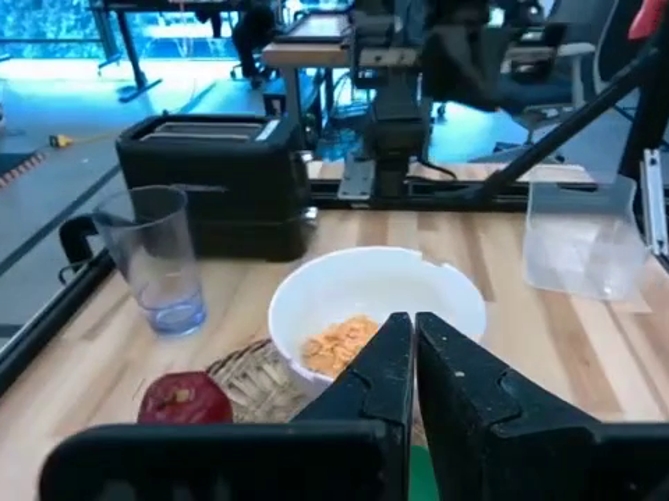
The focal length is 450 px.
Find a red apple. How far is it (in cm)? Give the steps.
Location: (186, 401)
Opposite edges: (144, 398), (227, 398)
Size in pixels = 227 - 144 = 83 px
True size ≈ 5.8 cm
Distance = focal length * true size / size in pixels = 450 * 5.8 / 83 = 31.4 cm
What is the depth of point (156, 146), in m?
0.540
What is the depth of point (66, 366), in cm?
45.9
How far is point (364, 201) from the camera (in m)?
0.724
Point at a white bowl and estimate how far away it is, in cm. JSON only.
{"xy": [374, 283], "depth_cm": 46.7}
